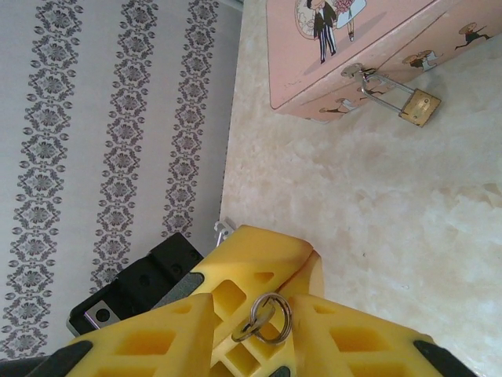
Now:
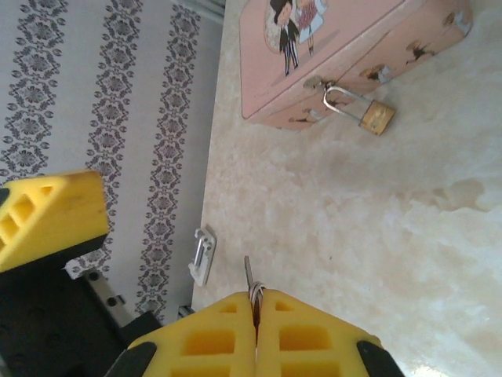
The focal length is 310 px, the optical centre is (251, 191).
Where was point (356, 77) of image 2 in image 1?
[398, 64]
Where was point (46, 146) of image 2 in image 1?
[65, 137]
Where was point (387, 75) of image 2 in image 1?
[431, 61]
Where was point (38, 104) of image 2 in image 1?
[56, 95]
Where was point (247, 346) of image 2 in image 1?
on the gripper
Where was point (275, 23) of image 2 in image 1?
[308, 6]
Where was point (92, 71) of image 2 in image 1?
[110, 60]
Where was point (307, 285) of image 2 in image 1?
[337, 281]
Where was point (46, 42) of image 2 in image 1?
[64, 30]
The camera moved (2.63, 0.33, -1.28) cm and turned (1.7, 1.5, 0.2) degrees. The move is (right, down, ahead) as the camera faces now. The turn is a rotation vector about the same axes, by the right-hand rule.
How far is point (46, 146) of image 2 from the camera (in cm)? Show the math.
Same point in image 1: (65, 137)
Lens distortion: small
With the camera's turn undone = (65, 137) rotated by (-1.7, -1.5, -0.2) degrees = (55, 146)
Disparity in x = 55 - 46 = 9 px, too small to triangulate
Depth by eye ≈ 58.4 cm
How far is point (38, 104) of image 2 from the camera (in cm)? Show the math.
Same point in image 1: (56, 95)
Lens distortion: small
With the camera's turn undone = (56, 95) rotated by (-1.7, -1.5, -0.2) degrees = (46, 104)
Disparity in x = 46 - 38 = 8 px, too small to triangulate
Depth by eye ≈ 57.4 cm
